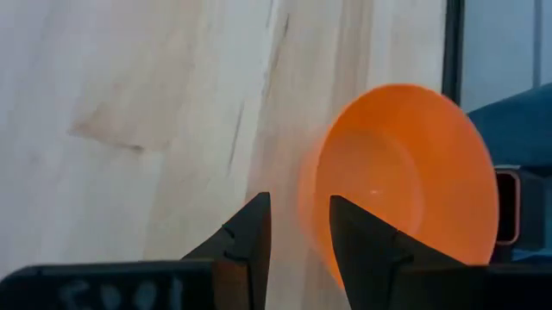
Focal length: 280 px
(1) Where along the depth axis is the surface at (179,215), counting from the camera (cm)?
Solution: 14.5 centimetres
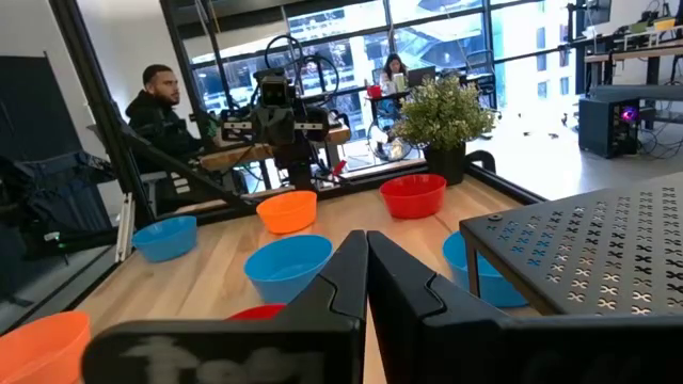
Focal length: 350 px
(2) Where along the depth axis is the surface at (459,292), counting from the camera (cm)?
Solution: 6.6 centimetres
